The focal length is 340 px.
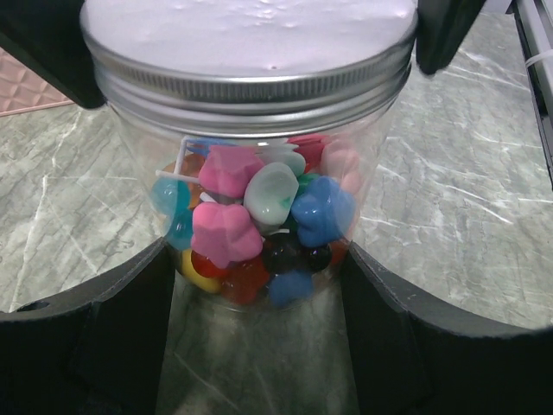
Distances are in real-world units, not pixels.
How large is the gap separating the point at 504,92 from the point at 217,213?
25.2cm

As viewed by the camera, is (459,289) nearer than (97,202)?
Yes

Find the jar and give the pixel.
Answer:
(367,156)

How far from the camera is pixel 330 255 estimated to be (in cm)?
12.3

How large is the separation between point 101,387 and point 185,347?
1.94 inches

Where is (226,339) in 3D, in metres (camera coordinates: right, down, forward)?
(-0.019, 0.050, 0.130)

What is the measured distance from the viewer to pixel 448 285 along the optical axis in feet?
0.48

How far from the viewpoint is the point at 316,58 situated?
63 mm

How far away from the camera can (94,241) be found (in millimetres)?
158

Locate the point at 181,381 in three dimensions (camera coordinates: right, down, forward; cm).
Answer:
(-3.4, 6.2, 12.1)

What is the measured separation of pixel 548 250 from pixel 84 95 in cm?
19.8

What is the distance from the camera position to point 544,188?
0.599ft

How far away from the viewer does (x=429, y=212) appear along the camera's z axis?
0.561 feet

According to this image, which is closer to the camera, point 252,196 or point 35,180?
point 252,196

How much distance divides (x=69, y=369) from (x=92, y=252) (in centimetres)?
9.7

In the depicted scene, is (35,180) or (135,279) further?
(35,180)

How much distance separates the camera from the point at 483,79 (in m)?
0.25

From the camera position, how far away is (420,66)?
0.271 feet
